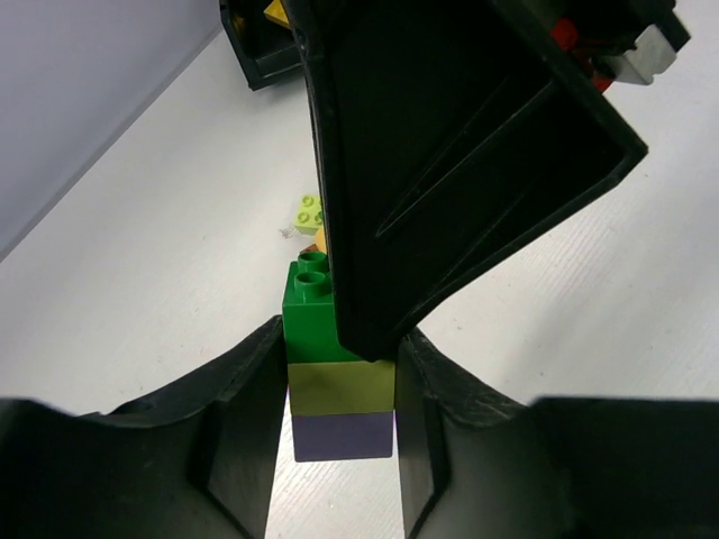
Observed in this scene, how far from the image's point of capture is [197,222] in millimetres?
437

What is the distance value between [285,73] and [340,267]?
0.397 m

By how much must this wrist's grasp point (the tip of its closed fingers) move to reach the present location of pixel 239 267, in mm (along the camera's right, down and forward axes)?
(-102, -25, 259)

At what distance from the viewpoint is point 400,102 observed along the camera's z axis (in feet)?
0.269

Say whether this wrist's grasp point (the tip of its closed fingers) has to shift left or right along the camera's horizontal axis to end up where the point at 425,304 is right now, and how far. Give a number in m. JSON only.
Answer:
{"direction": "right", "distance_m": 0.023}

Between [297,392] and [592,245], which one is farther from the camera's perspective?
[592,245]

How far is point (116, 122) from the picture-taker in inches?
20.71

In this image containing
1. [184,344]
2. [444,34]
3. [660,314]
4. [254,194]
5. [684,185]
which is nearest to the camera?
[444,34]

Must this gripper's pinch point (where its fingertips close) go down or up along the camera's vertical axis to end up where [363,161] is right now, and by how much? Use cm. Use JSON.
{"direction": "up", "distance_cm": 4.0}

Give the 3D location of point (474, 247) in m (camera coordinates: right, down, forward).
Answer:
(0.027, -0.007, 0.100)

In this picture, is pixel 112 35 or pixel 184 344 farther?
pixel 112 35

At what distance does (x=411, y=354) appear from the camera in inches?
4.21

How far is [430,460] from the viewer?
0.250 ft

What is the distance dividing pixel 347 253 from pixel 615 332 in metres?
0.294

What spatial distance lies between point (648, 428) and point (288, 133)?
1.478 feet

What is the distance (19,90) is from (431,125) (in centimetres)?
52.9

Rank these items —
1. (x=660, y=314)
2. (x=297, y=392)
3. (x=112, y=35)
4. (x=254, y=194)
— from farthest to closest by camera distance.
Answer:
(x=112, y=35) → (x=254, y=194) → (x=660, y=314) → (x=297, y=392)

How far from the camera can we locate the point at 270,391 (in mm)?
117

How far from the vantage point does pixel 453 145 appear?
0.087m

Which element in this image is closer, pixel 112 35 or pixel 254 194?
pixel 254 194

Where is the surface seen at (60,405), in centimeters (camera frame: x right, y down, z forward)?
(-27.7, 12.2, 40.8)

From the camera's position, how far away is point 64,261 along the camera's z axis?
1.522 ft

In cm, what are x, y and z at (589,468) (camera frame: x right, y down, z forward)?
(1.7, 1.4, 3.2)

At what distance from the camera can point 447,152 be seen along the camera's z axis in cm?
8.8

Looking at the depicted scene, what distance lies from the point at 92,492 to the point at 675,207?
0.406 m

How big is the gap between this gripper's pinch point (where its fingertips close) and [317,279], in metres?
0.028

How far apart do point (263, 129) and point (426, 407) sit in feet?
1.403
